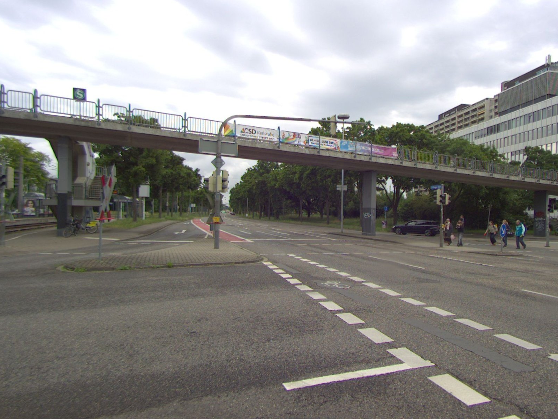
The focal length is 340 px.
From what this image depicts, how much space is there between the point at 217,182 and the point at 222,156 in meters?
1.21

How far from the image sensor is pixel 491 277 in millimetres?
7590

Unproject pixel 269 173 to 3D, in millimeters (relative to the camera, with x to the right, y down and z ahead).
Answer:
(-2150, -7861, 78011)

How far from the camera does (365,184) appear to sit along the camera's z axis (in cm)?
2654

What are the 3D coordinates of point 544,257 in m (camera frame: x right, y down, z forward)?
(9.85, 1.70, 12.10)

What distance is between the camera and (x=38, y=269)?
740cm

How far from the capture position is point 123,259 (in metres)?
8.75

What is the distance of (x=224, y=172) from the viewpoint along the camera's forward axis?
46.6 feet

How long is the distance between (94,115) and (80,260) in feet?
39.7

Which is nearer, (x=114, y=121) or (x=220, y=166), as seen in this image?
(x=220, y=166)

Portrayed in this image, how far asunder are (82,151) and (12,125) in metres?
5.39

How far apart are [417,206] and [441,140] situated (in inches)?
705

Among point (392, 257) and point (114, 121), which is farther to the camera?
point (114, 121)

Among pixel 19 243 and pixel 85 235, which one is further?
pixel 85 235

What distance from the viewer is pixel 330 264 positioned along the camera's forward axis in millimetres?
8511

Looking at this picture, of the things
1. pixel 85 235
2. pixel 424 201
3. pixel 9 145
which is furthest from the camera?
pixel 9 145

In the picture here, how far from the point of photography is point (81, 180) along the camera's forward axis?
2339cm

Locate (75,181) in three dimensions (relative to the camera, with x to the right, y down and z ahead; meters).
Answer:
(-13.08, -1.72, 23.14)

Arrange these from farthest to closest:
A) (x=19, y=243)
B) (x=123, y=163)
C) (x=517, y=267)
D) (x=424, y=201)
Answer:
1. (x=424, y=201)
2. (x=123, y=163)
3. (x=19, y=243)
4. (x=517, y=267)

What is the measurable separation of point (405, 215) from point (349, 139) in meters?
40.0

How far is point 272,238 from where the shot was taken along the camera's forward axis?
1700 cm

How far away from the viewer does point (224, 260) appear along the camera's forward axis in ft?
29.1

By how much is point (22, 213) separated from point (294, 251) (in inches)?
1737
